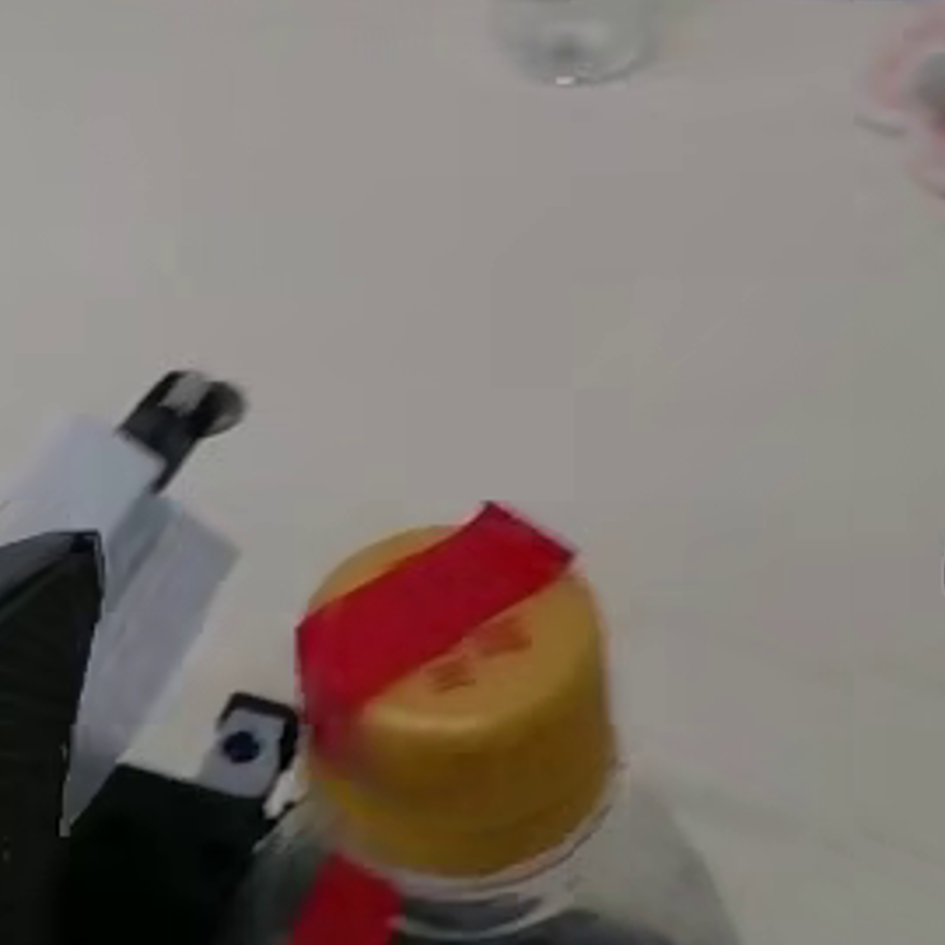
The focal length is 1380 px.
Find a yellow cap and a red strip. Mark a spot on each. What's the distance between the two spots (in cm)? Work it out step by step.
Yellow cap: pixel (470, 768), depth ~ 12.1 cm
Red strip: pixel (386, 628), depth ~ 12.7 cm
Difference in the image plane ~ 1.4 cm
Depth difference = 12.7 - 12.1 = 0.6 cm
Distance = sqrt(difference in the image plane**2 + depth difference**2) = sqrt(1.4**2 + 0.6**2) = 1.5 cm
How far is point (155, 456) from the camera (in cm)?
18.5
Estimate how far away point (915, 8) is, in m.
0.600
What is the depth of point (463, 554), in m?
0.133
